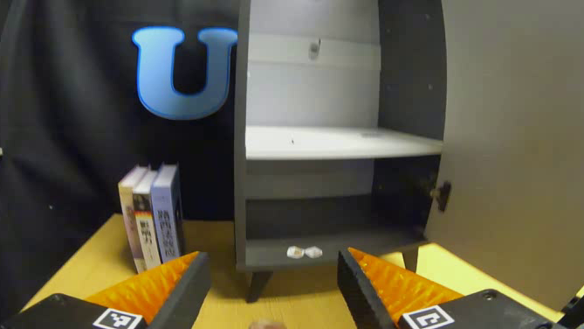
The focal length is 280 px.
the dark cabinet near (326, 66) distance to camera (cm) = 62.1
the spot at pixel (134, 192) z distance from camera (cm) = 41.0
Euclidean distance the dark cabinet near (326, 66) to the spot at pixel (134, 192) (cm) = 51.4
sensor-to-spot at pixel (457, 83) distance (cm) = 39.1
